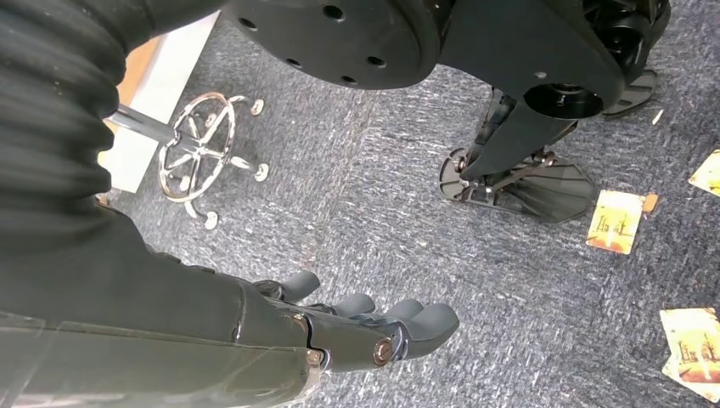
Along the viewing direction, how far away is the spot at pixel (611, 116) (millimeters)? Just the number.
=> 568
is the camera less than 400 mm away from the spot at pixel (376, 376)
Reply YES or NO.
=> NO
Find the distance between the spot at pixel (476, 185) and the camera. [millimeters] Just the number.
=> 630
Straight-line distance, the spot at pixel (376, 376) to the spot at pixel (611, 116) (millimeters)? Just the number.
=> 597
